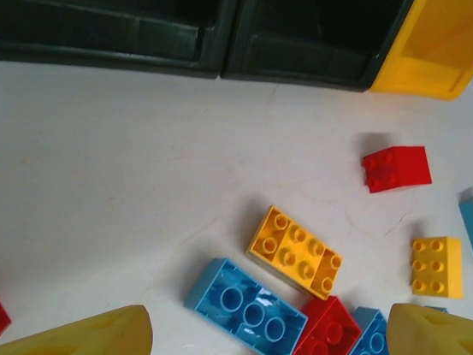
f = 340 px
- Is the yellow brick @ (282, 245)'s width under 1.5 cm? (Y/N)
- N
